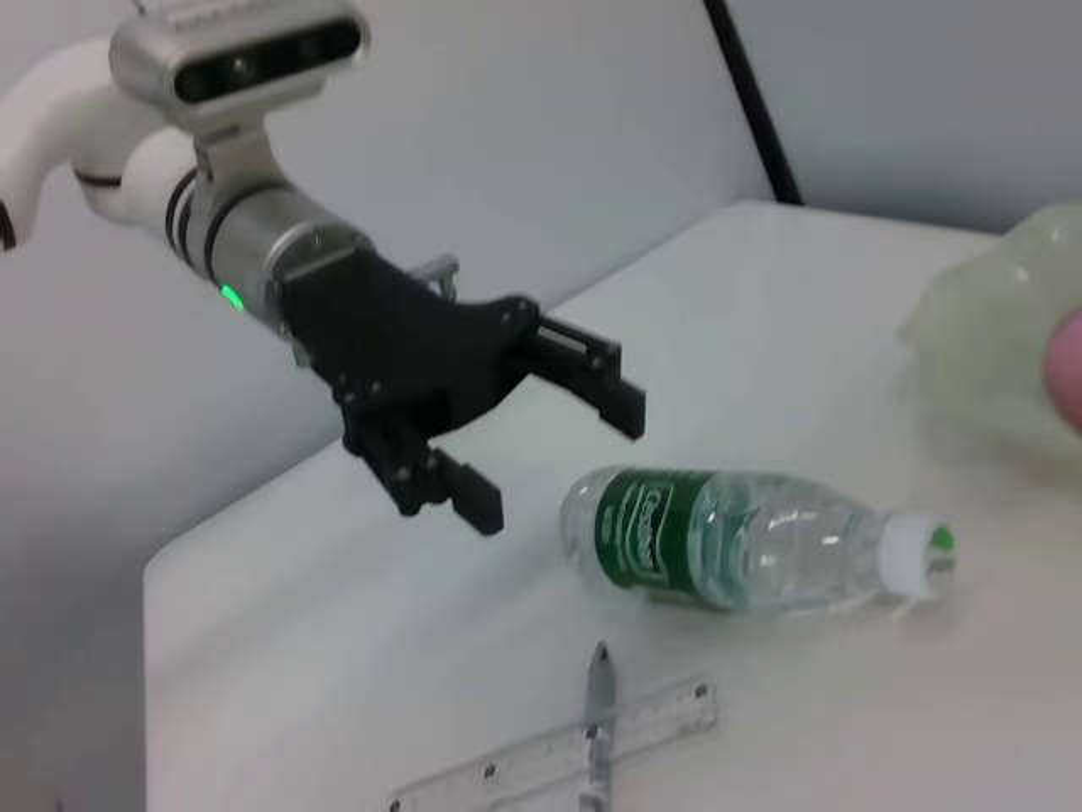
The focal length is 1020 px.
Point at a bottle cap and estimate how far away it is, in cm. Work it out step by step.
Location: (918, 557)
Edge pixels: (917, 515), (917, 599)
Span in the image = 599 − 515 = 84 px
Physical span ≈ 3.1 cm
Distance from the camera = focal length × physical span ÷ span in the image = 1020 × 3.1 ÷ 84 = 37.6 cm
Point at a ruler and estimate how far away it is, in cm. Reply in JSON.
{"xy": [513, 779], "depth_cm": 42.6}
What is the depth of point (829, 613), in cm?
42.8
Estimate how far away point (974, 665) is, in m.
0.37
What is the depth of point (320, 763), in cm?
49.3
